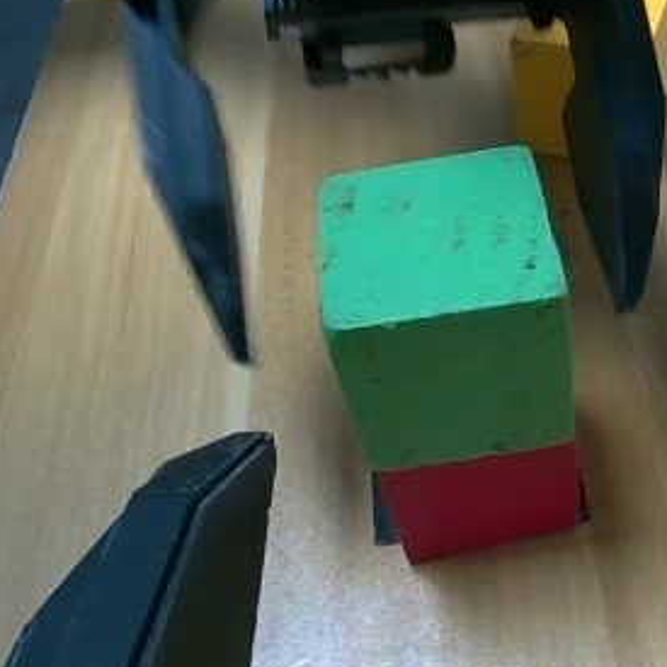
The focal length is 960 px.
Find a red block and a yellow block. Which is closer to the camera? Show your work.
Red block: pixel (493, 500), depth ≈ 20.1 cm
Yellow block: pixel (542, 54), depth ≈ 27.1 cm
Comparison: 20.1 < 27.1
Closer to the camera: red block
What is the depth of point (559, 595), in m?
0.206
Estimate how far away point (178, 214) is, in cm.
17.4
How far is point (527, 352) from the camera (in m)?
0.162
